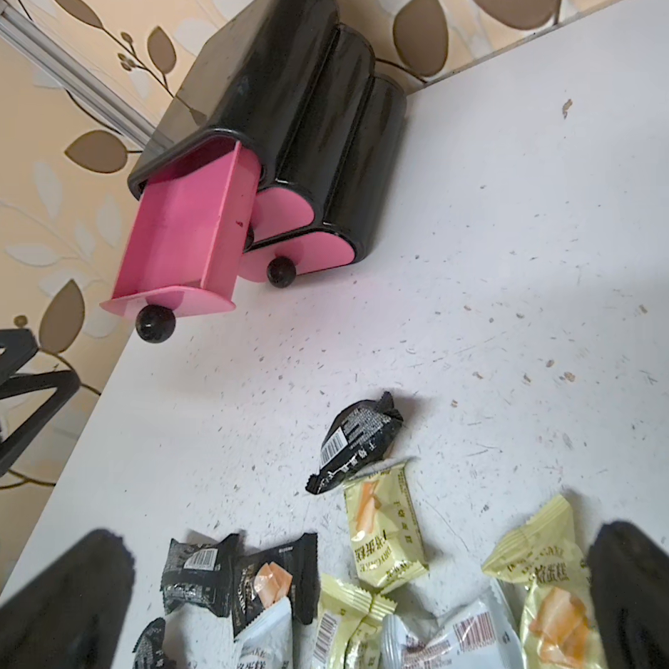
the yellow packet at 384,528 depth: 298 mm.
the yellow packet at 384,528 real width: 44 mm.
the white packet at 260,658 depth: 303 mm.
